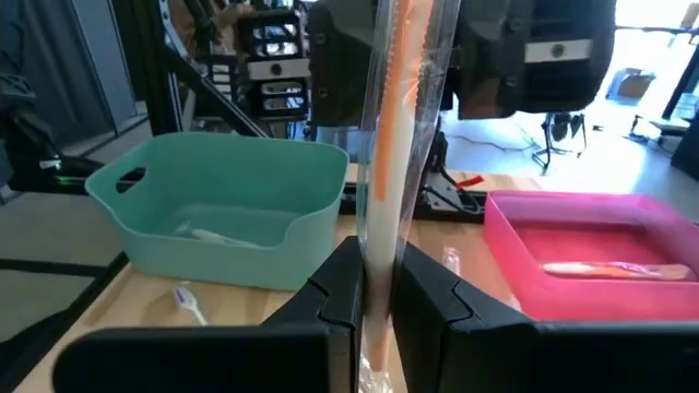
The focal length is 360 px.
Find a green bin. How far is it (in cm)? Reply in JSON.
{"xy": [224, 218], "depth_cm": 52.3}
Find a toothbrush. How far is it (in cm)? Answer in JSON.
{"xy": [397, 118], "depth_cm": 8.0}
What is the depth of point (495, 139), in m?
3.25
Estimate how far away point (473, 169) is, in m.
2.67
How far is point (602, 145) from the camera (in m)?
3.17
